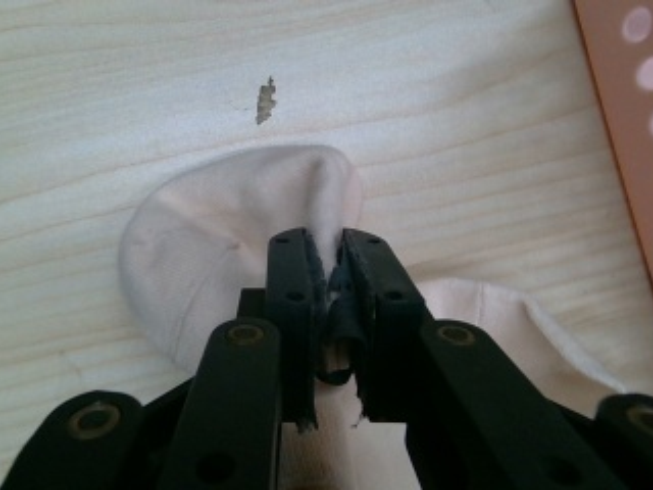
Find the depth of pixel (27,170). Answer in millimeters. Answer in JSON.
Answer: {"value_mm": 133}
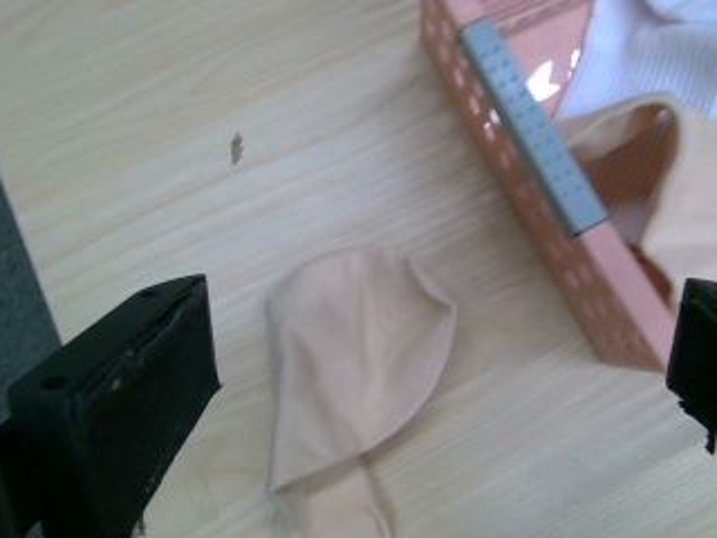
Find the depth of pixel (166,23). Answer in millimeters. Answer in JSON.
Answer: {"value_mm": 264}
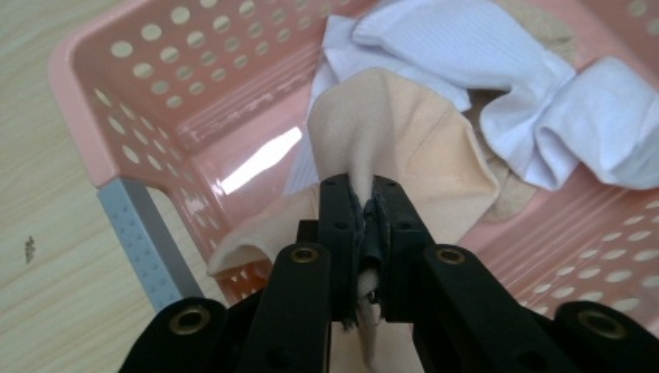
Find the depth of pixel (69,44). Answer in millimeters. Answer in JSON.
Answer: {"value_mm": 136}
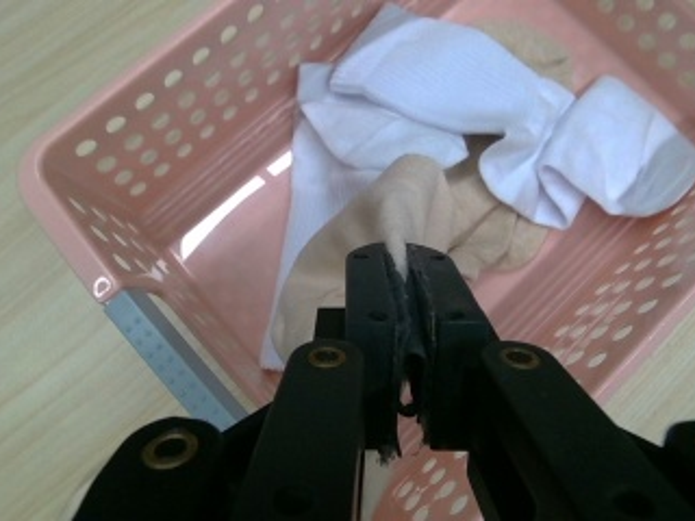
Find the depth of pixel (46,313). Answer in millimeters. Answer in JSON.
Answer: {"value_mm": 249}
